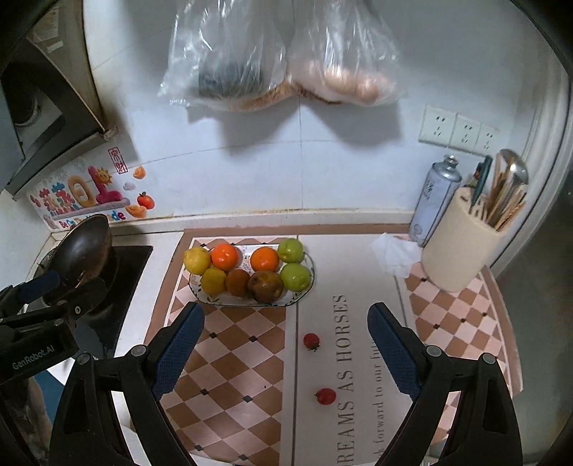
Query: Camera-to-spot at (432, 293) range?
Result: Around 41.9 cm
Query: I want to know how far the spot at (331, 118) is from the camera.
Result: Around 37.8 cm
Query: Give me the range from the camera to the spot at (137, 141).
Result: Around 39.9 cm
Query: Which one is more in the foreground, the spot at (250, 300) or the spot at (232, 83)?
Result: The spot at (232, 83)
